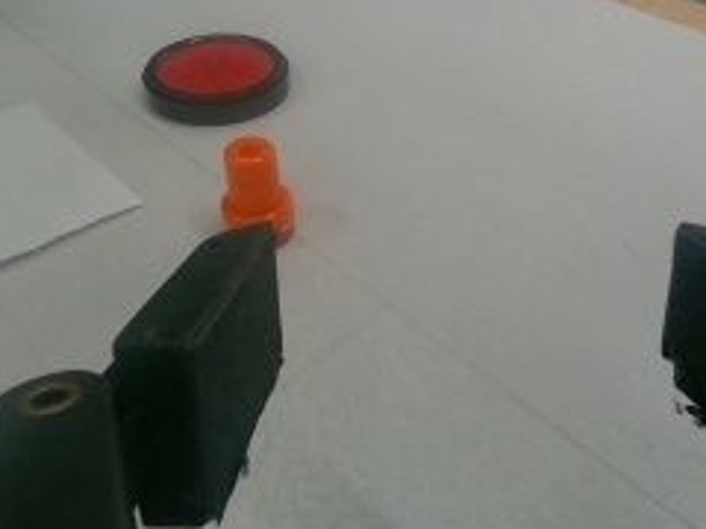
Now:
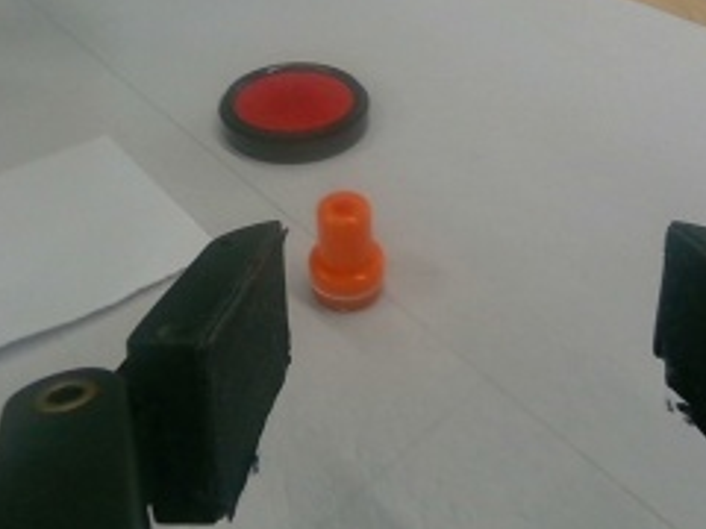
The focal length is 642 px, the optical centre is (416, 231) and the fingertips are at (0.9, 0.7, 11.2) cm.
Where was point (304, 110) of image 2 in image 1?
[224, 75]
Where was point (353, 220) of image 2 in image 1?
[258, 162]
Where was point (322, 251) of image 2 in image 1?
[231, 194]
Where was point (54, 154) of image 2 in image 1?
out of view
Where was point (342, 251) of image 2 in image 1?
[250, 192]
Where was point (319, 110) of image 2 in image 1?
[239, 75]
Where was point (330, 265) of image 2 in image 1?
[240, 207]
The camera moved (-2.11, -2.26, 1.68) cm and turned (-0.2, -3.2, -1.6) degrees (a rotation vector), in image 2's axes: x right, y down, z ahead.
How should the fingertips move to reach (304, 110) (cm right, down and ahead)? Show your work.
In image 1: (224, 75)
Lens distortion: small
Without the rotation = (224, 75) rotated by (0.2, 3.2, 1.6) degrees = (267, 70)
Disparity in y = 70 - 110 = -40 px
Pixels from centre = 70 - 231 = -161 px
Depth = (focal length * move down - pixels from centre * move ahead) / disparity = (642 * (-2.26) - (-161) * 1.68) / (-40) = (-1450.92 - (-270.48)) / (-40) = -1180.44 / (-40) = 29.5 cm
Right of the camera = (x - centre x) * depth / focal length = (304 - 416) * 29.5 / 642 = -5.1 cm
Down from the camera = (y - centre y) * depth / focal length = (110 - 231) * 29.5 / 642 = -5.6 cm
Offset = (right, down, depth) - fingertips = (-5.1, -5.6, 29.5) - (0.9, 0.7, 11.2) = (-6.0, -6.3, 18.3) cm
Between the fingers? no
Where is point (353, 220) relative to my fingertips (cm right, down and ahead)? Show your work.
In image 1: (258, 162)
Lens distortion: small
Without the rotation = (258, 162) rotated by (0.2, 3.2, 1.6) degrees = (297, 157)
Disparity in y = 157 - 220 = -63 px
Pixels from centre = 157 - 231 = -74 px
Depth = (focal length * move down - pixels from centre * move ahead) / disparity = (642 * (-2.26) - (-74) * 1.68) / (-63) = (-1450.92 - (-124.32)) / (-63) = -1326.6 / (-63) = 21.1 cm
Right of the camera = (x - centre x) * depth / focal length = (353 - 416) * 21.1 / 642 = -2.1 cm
Down from the camera = (y - centre y) * depth / focal length = (220 - 231) * 21.1 / 642 = -0.4 cm
Offset = (right, down, depth) - fingertips = (-2.1, -0.4, 21.1) - (0.9, 0.7, 11.2) = (-3.0, -1.1, 9.9) cm
Between the fingers? no
